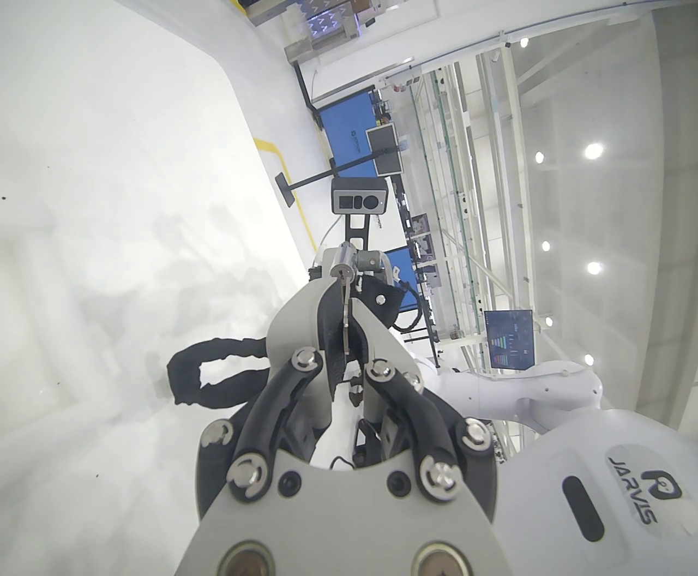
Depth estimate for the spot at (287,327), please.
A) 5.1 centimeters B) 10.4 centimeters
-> B)
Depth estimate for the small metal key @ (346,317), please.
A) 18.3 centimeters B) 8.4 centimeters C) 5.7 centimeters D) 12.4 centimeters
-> D)
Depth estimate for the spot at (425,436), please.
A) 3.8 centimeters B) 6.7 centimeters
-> B)
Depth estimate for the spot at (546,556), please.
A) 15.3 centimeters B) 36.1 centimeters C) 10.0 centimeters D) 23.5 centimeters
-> D)
